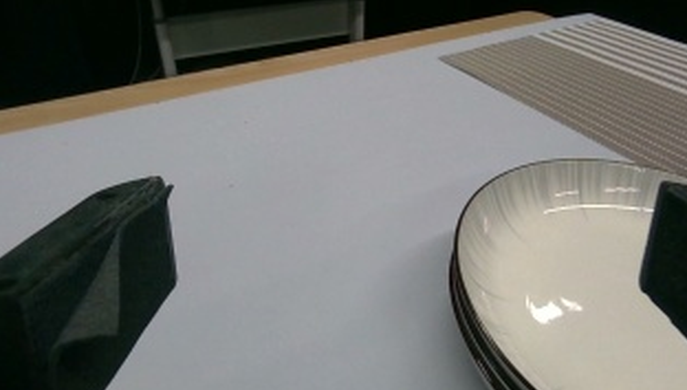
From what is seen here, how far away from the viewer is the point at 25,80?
1485 millimetres

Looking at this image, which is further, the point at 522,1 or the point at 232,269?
the point at 522,1

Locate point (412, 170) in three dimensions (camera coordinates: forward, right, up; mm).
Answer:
(346, 50, 18)

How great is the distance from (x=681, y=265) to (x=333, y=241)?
21.8 cm

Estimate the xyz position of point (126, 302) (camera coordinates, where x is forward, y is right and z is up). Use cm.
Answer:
(7.5, -3.3, -1.6)

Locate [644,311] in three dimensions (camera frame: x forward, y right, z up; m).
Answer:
(0.233, 0.149, -0.058)

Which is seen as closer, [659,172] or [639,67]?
[659,172]

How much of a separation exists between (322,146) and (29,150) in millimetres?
221

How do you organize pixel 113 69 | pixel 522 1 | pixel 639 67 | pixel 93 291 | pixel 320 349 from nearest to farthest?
pixel 93 291, pixel 320 349, pixel 639 67, pixel 522 1, pixel 113 69

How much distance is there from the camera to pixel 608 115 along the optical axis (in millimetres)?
411

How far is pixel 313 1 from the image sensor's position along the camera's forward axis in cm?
174.3

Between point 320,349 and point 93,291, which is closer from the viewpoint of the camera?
point 93,291

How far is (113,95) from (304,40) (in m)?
1.44

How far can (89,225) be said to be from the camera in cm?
7.0

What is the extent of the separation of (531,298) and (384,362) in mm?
79

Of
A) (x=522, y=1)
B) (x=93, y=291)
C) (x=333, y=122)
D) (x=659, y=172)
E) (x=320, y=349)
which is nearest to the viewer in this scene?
(x=93, y=291)

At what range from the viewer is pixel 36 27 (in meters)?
1.40

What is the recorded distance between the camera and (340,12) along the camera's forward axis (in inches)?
71.34

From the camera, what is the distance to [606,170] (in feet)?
0.88

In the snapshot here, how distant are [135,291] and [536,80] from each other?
1.549 ft

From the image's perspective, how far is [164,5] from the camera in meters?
1.55

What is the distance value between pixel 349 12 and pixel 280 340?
1.77 meters

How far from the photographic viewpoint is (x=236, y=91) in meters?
0.45
